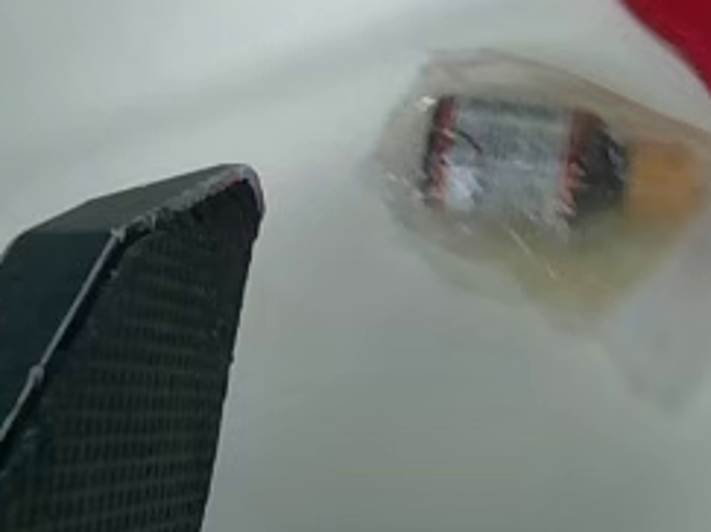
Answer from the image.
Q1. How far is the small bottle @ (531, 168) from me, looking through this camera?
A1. I'd say 10.4 inches.

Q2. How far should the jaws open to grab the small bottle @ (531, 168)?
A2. Close to 1.2 inches.

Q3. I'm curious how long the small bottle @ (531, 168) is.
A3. I make the small bottle @ (531, 168) about 2.6 inches.

